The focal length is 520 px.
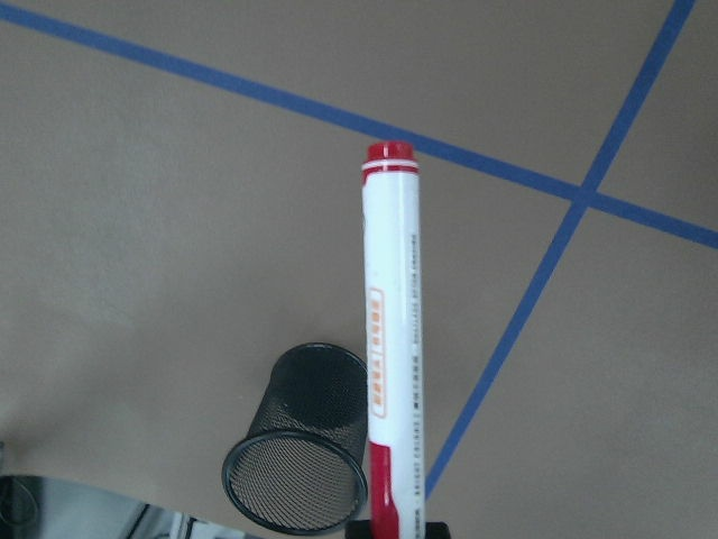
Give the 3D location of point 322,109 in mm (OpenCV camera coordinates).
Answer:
(-23, -100, 323)

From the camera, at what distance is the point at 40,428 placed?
483 millimetres

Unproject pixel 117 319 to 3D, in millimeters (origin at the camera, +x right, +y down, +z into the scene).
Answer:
(-193, 38, 416)

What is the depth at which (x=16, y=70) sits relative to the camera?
0.34 m

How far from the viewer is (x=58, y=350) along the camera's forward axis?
438 mm

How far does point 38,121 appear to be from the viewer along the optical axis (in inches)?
13.76

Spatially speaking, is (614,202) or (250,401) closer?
(614,202)

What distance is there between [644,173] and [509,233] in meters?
0.09

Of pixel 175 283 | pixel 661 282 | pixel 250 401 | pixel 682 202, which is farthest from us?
pixel 250 401

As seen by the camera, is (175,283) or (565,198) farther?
(175,283)

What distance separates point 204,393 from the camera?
0.44 m

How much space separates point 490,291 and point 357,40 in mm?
186

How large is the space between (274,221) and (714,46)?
27.9 cm

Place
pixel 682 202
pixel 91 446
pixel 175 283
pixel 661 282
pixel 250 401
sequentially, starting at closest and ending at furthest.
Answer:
pixel 682 202 < pixel 661 282 < pixel 175 283 < pixel 250 401 < pixel 91 446

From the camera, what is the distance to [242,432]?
0.46 meters

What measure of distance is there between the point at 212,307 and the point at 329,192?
13.3cm

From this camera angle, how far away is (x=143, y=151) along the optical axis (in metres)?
0.35

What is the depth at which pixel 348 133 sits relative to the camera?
1.076 feet

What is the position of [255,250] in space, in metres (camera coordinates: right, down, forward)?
(-0.074, -0.015, 0.373)

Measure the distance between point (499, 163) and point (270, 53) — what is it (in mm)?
155

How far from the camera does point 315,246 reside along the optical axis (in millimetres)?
366

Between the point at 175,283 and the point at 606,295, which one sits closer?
the point at 606,295
